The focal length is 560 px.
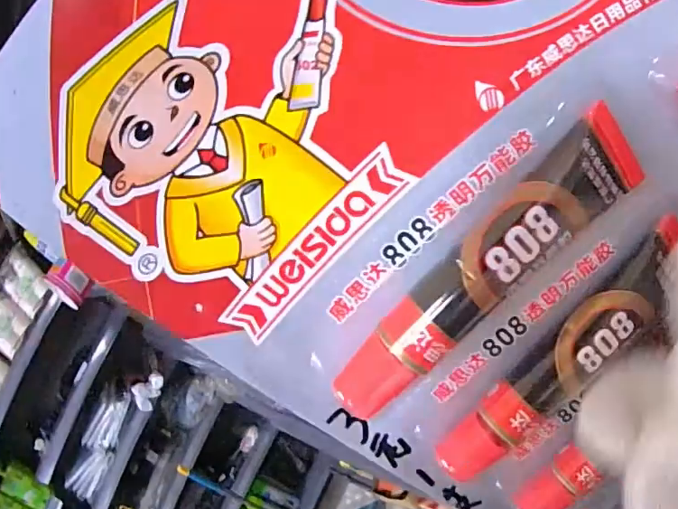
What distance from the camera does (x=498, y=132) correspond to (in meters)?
0.139

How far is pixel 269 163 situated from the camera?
13.7 cm

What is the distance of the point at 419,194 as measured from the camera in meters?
0.144

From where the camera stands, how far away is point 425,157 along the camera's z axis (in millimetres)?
141

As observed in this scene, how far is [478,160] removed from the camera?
0.464ft

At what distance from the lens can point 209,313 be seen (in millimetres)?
149

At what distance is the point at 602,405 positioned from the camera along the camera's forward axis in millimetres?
148

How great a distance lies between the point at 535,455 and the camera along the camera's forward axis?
0.181 m

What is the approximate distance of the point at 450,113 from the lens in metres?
0.137
